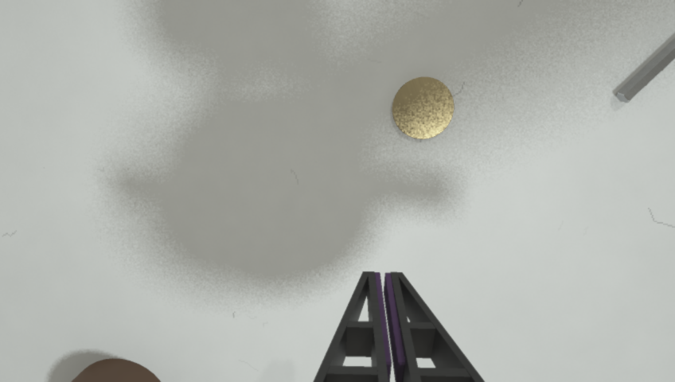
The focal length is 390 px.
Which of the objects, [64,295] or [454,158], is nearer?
[454,158]

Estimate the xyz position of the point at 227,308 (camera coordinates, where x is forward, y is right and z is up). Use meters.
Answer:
(0.185, -0.052, -0.056)

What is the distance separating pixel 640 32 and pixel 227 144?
0.565 ft

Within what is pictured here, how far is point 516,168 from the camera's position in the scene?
0.540 ft

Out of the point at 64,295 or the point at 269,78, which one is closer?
the point at 269,78

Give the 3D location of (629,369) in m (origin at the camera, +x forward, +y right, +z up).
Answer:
(0.181, 0.136, -0.083)

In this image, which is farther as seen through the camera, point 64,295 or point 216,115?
point 64,295

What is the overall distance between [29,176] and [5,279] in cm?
5.5

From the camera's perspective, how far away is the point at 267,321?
18.5cm

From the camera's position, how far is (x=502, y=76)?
0.517ft

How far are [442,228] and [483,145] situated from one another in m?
0.040

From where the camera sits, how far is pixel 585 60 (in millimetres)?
155

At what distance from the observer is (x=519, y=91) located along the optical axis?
0.158 meters

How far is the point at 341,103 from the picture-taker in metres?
0.163

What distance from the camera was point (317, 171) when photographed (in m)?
0.169

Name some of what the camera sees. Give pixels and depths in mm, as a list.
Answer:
- coin (423, 107): 160 mm

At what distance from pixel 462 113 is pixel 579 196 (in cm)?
6.2

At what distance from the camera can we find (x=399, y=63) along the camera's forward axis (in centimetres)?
15.8
